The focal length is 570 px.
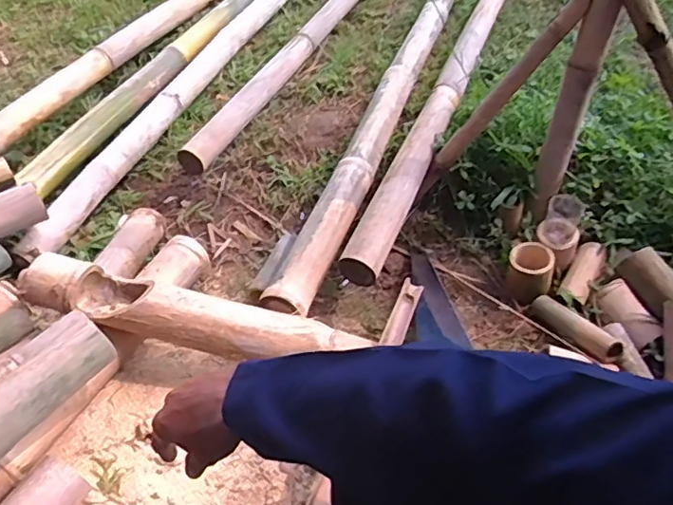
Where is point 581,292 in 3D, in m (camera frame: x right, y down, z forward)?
(0.446, 0.073, 1.038)

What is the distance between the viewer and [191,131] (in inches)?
58.72

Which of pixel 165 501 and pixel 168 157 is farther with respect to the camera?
pixel 168 157

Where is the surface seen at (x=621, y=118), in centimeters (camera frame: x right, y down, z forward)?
(60.0, -28.3, 120.1)

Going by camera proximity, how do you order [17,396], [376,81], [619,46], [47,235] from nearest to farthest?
[17,396]
[47,235]
[619,46]
[376,81]

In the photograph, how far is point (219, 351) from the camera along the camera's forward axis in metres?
0.898

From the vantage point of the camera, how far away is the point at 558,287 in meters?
1.059

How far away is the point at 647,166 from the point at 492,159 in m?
0.303

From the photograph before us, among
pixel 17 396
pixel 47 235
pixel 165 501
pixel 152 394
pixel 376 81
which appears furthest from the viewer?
pixel 376 81

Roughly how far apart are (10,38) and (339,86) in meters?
1.022

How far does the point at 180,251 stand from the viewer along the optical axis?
1084mm

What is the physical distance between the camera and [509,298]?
3.501ft

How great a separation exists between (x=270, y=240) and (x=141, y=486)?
57.3cm

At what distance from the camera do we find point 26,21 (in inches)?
69.49

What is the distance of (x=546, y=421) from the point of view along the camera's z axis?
29.9cm

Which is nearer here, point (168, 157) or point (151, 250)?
point (151, 250)

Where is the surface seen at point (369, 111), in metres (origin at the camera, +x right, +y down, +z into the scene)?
(0.078, -0.332, 1.338)

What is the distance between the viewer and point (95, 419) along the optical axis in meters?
0.907

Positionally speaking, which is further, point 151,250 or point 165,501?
point 151,250

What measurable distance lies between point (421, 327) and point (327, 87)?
862 mm

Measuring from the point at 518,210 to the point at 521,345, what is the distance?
28.8 centimetres

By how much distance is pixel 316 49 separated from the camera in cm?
167.2

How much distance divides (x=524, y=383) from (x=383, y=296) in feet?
2.627
